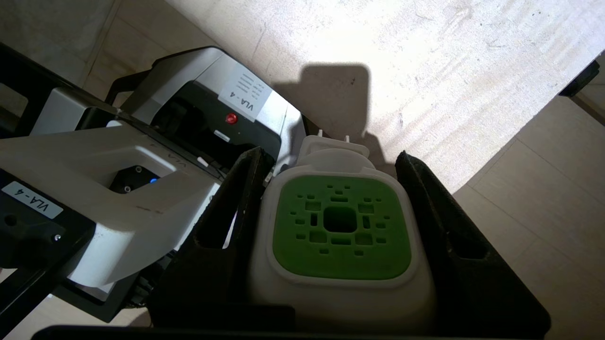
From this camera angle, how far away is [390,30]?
211mm

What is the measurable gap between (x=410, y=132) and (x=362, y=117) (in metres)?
0.037

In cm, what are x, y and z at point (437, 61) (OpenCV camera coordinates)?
(9.3, -7.6, 21.2)

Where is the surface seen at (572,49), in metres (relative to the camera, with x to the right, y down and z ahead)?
(0.181, -0.081, 0.205)

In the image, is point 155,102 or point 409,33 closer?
point 409,33

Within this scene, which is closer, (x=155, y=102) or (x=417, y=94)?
(x=417, y=94)

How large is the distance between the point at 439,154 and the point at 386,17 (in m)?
0.104

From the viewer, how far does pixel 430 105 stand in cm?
21.7

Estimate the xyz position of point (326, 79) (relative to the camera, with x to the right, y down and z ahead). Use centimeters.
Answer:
(1.6, -6.4, 21.6)

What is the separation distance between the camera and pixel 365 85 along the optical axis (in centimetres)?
21.9

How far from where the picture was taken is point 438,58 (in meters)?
0.212

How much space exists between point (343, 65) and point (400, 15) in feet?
0.166

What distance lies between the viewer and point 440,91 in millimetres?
215

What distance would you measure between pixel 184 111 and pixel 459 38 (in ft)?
2.243

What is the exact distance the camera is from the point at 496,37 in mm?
207

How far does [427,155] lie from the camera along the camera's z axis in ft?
0.728

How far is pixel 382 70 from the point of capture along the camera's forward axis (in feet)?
0.708

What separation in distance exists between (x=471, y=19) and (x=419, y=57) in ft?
0.134

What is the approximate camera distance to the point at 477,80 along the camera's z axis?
21.2 cm

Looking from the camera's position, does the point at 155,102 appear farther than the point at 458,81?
Yes

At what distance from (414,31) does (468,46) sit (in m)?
0.039
